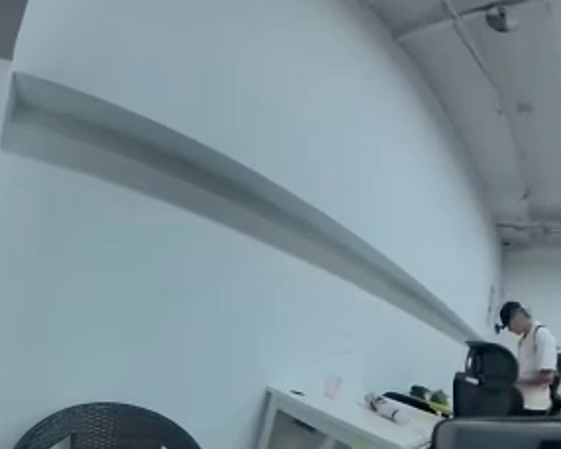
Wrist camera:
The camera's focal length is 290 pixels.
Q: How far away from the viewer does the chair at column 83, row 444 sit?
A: 537 millimetres
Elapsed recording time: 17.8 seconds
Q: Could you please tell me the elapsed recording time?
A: The elapsed recording time is 17.8 seconds.
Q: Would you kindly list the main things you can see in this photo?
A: Wall with a long recess, ceiling, chairs, table, person in a cap
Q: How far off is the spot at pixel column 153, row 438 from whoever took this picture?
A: 652 millimetres
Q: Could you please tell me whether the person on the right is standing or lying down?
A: Standing
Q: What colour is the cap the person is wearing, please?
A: Black
